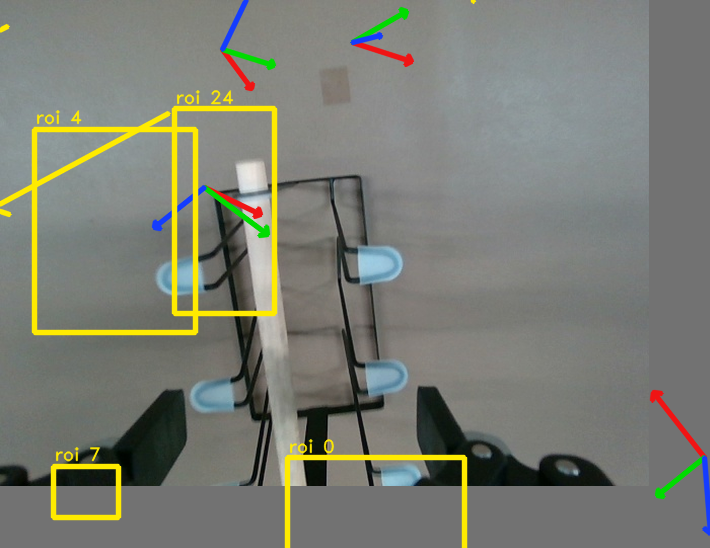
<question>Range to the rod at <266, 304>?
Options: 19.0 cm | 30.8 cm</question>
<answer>19.0 cm</answer>
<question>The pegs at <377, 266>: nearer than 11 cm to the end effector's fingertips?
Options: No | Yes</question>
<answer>Yes</answer>
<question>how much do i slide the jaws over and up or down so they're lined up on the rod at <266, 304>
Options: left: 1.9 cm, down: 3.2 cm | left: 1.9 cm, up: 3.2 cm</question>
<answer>left: 1.9 cm, up: 3.2 cm</answer>
